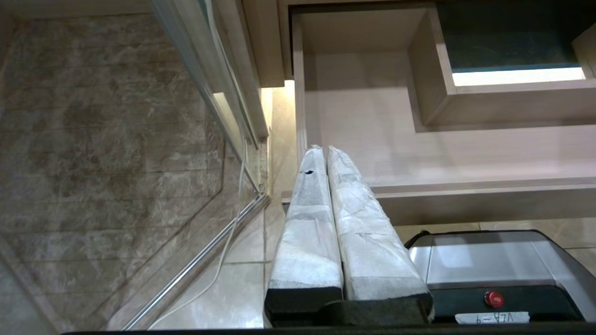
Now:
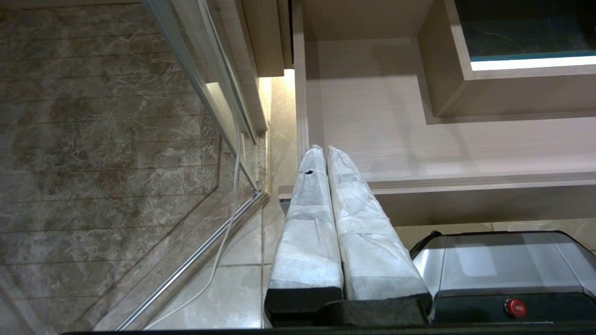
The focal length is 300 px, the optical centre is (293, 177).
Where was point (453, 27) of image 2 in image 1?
[438, 45]
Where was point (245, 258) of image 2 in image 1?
[248, 257]
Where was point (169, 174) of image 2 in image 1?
[176, 177]
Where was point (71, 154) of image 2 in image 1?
[84, 159]
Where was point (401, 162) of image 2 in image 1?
[392, 167]
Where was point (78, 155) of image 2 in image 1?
[90, 159]
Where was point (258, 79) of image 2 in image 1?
[260, 89]
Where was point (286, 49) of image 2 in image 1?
[286, 63]
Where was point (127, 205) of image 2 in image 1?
[137, 207]
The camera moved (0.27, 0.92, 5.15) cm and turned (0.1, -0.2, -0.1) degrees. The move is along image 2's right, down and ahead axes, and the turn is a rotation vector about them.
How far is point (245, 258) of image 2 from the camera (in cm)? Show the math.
In image 1: (248, 257)
Lens distortion: small
Corrected for the turn = (248, 257) rotated by (-0.1, 0.2, 0.1) degrees = (249, 257)
Shift in x = 249 − 245 = 4 px, too small to triangulate
Depth by eye ≈ 73.6 cm
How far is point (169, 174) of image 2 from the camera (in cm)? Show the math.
In image 1: (176, 177)
Lens distortion: small
Corrected for the turn = (176, 177) rotated by (-0.1, 0.2, 0.1) degrees = (177, 177)
Shift in x = 177 − 169 = 8 px, too small to triangulate
Depth by eye ≈ 79.6 cm
